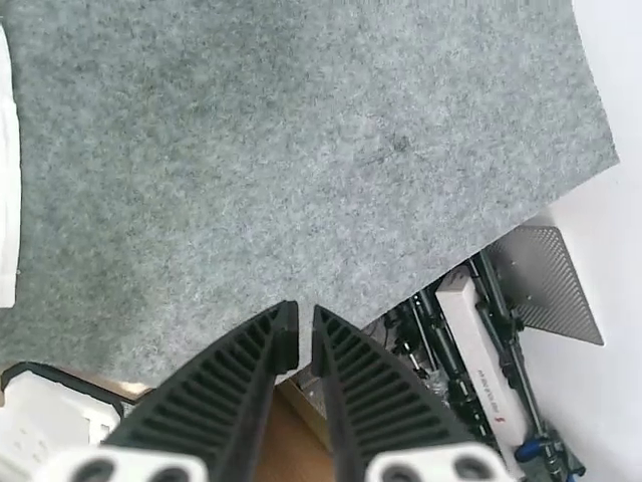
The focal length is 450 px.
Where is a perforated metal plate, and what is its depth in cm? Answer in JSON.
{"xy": [546, 280], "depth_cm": 96.0}
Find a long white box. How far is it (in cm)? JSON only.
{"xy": [480, 352], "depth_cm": 110.2}
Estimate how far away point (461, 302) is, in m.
1.058
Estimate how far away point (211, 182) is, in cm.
26.9
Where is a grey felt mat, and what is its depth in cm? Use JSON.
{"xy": [302, 150], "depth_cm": 29.0}
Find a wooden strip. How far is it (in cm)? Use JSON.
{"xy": [302, 426], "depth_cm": 43.5}
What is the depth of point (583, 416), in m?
1.115
